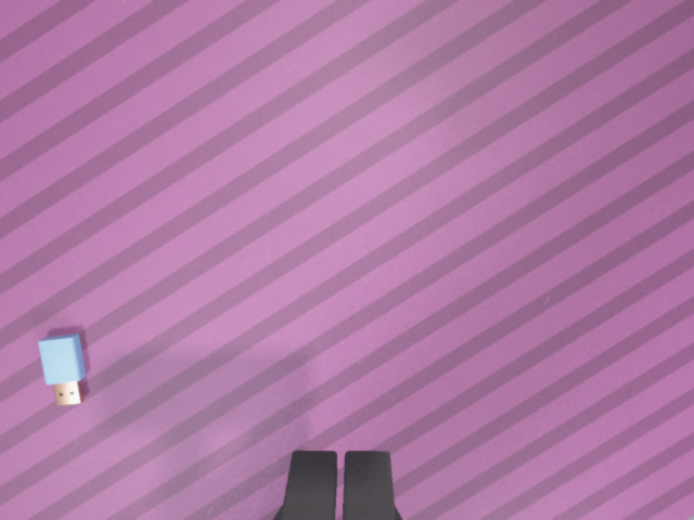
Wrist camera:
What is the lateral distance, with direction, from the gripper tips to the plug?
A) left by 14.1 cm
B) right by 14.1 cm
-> A
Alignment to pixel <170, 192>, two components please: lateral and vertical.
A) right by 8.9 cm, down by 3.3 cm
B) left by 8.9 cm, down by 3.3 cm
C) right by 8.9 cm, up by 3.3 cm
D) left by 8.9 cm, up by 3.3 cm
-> D
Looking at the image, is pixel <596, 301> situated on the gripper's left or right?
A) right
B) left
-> A
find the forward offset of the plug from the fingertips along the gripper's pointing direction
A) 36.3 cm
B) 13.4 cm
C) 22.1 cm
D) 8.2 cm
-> B
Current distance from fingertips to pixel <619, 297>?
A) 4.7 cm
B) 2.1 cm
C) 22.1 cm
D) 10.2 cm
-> C
